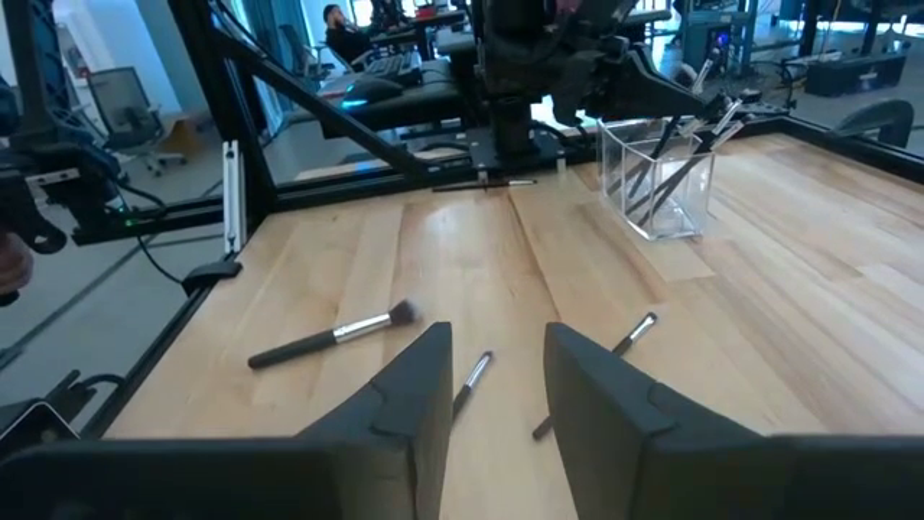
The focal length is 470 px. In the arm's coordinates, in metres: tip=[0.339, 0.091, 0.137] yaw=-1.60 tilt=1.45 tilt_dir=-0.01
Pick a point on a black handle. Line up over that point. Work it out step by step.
Black handle: at (319, 341)
Where the gripper would land: below the picture
Offset right in the picture ≈ -0.142 m
Offset up in the picture ≈ 0.209 m
Picture right, in the arm's axes = (cos(yaw), sin(yaw)) = (cos(-1.60), sin(-1.60)) = (-0.029, -1.000)
Picture up, in the arm's axes = (-sin(yaw), cos(yaw)) = (1.000, -0.029)
Move = offset right × picture right + offset up × picture up = -0.142 × (-0.029, -1.000) + 0.209 × (1.000, -0.029) = (0.213, 0.136) m
Goal = tip + move = (0.339, 0.091) + (0.213, 0.136) = (0.552, 0.227) m
Length of the move = √(0.213² + 0.136²) = 0.253 m
Lined up before moving (within 0.02 m)? 0.253 ≥ 0.02, so no
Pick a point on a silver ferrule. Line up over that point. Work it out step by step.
Silver ferrule: at (357, 330)
Where the gripper would land: below the picture
Offset right in the picture ≈ -0.114 m
Offset up in the picture ≈ 0.221 m
Picture right, in the arm's axes = (cos(yaw), sin(yaw)) = (cos(-1.60), sin(-1.60)) = (-0.029, -1.000)
Picture up, in the arm's axes = (-sin(yaw), cos(yaw)) = (1.000, -0.029)
Move = offset right × picture right + offset up × picture up = -0.114 × (-0.029, -1.000) + 0.221 × (1.000, -0.029) = (0.224, 0.108) m
Goal = tip + move = (0.339, 0.091) + (0.224, 0.108) = (0.563, 0.199) m
Length of the move = √(0.224² + 0.108²) = 0.249 m
Lined up before moving (within 0.02 m)? 0.249 ≥ 0.02, so no
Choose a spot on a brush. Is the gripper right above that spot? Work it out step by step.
Brush: at (402, 315)
Where the gripper would land: below the picture
Offset right in the picture ≈ -0.079 m
Offset up in the picture ≈ 0.231 m
Picture right, in the arm's axes = (cos(yaw), sin(yaw)) = (cos(-1.60), sin(-1.60)) = (-0.029, -1.000)
Picture up, in the arm's axes = (-sin(yaw), cos(yaw)) = (1.000, -0.029)
Move = offset right × picture right + offset up × picture up = -0.079 × (-0.029, -1.000) + 0.231 × (1.000, -0.029) = (0.233, 0.072) m
Goal = tip + move = (0.339, 0.091) + (0.233, 0.072) = (0.572, 0.163) m
Length of the move = √(0.233² + 0.072²) = 0.244 m
Lined up (within 0.02 m)? 0.244 ≥ 0.02, so no
